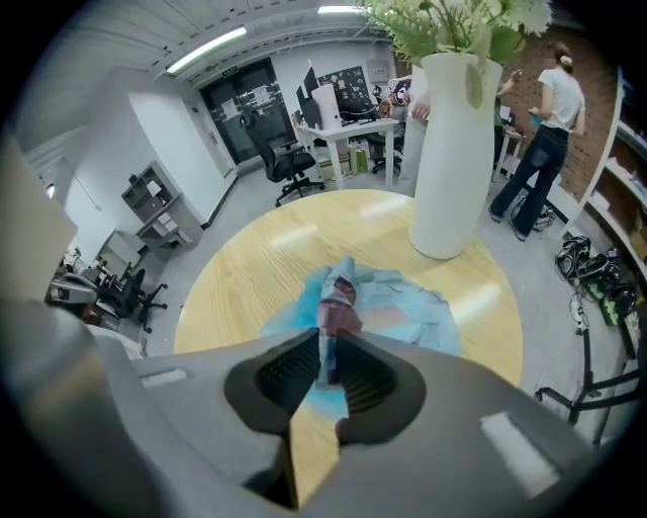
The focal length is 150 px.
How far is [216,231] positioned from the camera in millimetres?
1908

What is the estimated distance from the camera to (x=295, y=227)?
331 mm

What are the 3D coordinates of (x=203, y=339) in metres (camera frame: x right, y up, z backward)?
(-0.212, -0.146, -0.200)

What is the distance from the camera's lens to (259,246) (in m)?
0.320

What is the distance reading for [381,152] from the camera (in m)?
2.109

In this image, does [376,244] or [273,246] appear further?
[273,246]

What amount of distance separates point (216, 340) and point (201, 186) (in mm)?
2941

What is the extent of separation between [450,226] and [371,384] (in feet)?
0.610

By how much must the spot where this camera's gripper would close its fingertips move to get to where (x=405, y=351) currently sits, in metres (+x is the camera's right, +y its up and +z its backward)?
(0.049, 0.001, 0.039)

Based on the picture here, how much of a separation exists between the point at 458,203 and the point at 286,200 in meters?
2.017

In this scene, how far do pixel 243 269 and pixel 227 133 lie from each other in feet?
15.208

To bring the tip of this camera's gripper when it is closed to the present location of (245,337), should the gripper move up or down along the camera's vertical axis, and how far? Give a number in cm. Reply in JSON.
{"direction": "down", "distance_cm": 6.9}

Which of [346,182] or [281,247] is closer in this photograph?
[281,247]

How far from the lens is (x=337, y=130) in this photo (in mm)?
915

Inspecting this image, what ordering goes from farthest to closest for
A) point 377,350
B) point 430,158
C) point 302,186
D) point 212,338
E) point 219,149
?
point 219,149 > point 302,186 > point 212,338 > point 430,158 > point 377,350

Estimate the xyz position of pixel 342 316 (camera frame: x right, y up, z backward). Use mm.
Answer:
(12, -48, -114)

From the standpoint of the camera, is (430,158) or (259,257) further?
(259,257)

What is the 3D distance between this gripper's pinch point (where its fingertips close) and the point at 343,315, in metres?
0.022

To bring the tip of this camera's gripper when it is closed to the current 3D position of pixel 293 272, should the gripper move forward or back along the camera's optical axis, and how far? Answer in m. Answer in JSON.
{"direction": "forward", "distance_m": 0.143}

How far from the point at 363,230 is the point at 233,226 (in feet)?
6.906

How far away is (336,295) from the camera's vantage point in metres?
0.123

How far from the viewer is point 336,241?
273mm

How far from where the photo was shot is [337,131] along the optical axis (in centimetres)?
90.7

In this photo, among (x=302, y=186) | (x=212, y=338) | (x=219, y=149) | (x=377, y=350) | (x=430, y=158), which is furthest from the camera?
(x=219, y=149)

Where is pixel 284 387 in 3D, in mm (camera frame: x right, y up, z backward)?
(-24, -74, -67)

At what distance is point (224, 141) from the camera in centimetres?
293.2

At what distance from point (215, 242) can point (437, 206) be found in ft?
7.318
